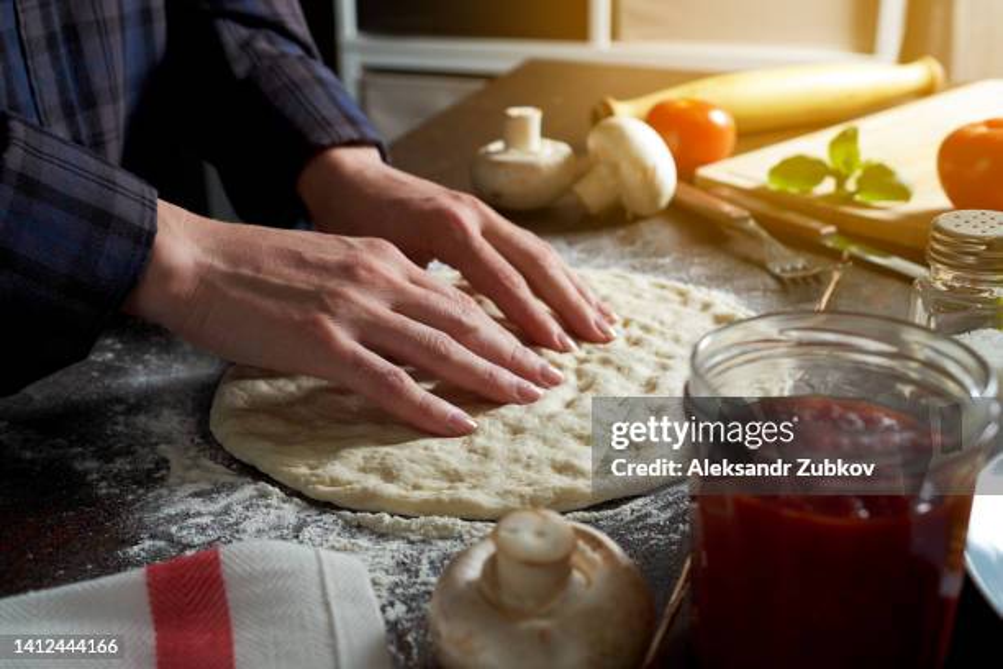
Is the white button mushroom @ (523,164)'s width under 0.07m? Yes
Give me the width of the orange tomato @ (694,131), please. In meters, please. 0.057m
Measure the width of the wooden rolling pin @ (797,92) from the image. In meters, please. 0.041m
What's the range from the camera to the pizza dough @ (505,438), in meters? 0.823m
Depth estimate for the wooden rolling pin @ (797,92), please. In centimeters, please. 120.0cm
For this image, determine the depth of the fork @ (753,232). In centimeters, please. 102.1cm
